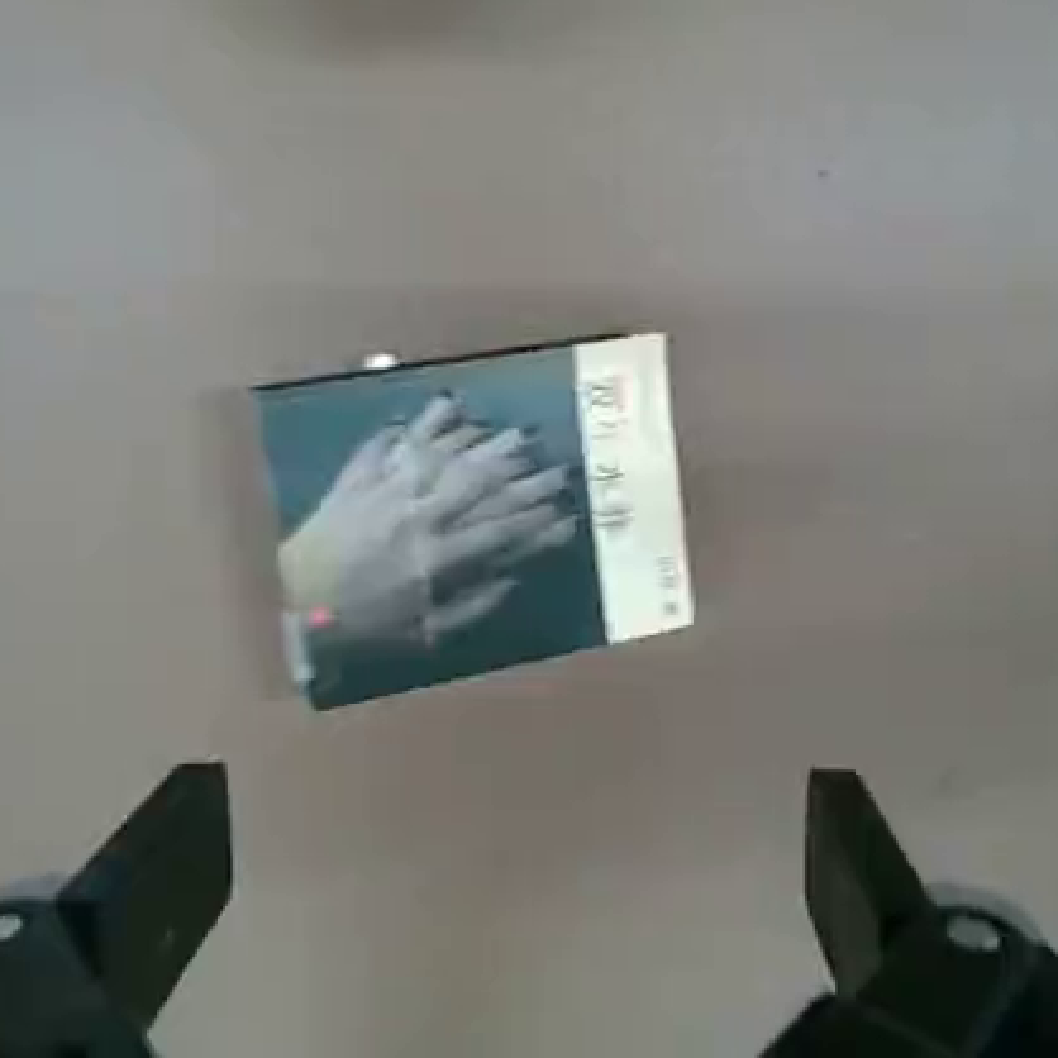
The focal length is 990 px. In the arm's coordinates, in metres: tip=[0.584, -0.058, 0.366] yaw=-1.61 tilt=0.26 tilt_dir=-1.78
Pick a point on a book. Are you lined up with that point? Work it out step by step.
Book: at (472, 520)
Where the gripper would land: (391, 455)
Error right in the image ≈ 0.039 m
Error up in the image ≈ -0.035 m
Image right, in the arm's axes = (cos(yaw), sin(yaw)) = (cos(-1.61), sin(-1.61)) = (-0.039, -0.999)
Image up, in the arm's axes = (-sin(yaw), cos(yaw)) = (0.999, -0.039)
Move = error right × image right + error up × image up = 0.039 × (-0.039, -0.999) + (-0.035) × (0.999, -0.039) = (-0.036, -0.038) m
Target = tip + move = (0.584, -0.058) + (-0.036, -0.038) = (0.548, -0.096) m
Distance to move = √((-0.036)² + (-0.038)²) = 0.052 m
Lined up (within 0.02 m)? 0.052 ≥ 0.02, so no
